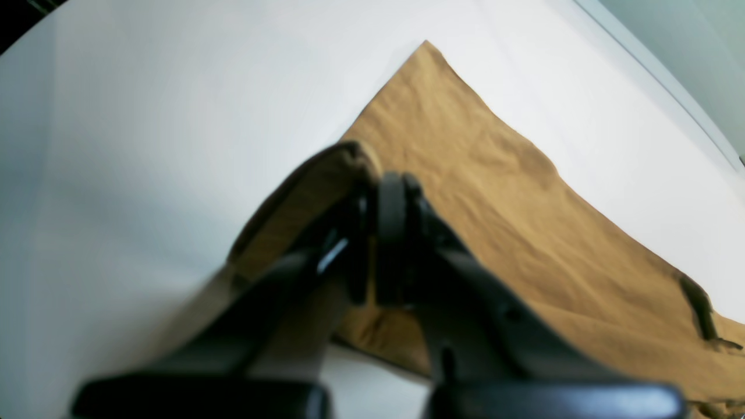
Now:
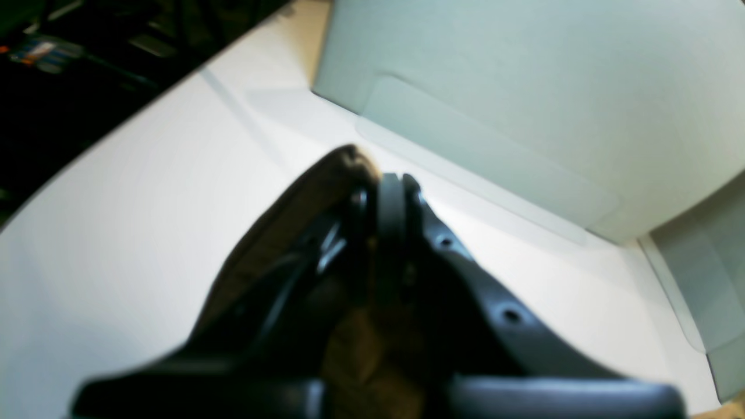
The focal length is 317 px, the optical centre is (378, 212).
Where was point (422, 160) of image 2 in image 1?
[606, 20]
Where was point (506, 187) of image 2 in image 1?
[690, 82]
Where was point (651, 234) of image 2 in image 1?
out of view
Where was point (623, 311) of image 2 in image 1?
out of view
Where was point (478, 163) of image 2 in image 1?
[672, 41]
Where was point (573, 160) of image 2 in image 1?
out of view
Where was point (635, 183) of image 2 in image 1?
out of view
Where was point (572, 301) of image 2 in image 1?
[731, 218]
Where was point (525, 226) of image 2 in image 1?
[699, 130]
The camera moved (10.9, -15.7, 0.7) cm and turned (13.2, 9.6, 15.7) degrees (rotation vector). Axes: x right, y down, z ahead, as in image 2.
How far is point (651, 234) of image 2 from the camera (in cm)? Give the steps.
Match in image 1: out of view, so can't triangulate
Depth by eye ≈ 74.6 cm
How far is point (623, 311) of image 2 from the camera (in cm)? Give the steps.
Match in image 1: out of view, so can't triangulate
Depth by eye ≈ 55.8 cm
